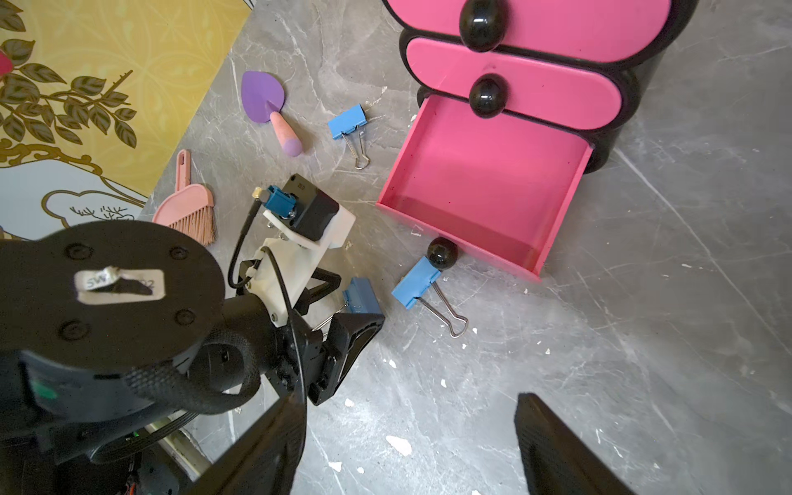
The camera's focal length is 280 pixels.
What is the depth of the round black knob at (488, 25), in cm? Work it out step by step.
True span ~ 2.8 cm
Edges: (459, 25), (506, 25)
Span in the image = 506 - 459 = 47 px
Distance from the camera = focal length * true span / span in the image = 280 * 2.8 / 47 = 16.7 cm
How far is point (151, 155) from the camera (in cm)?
53.4
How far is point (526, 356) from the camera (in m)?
0.254
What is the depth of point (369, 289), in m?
0.310
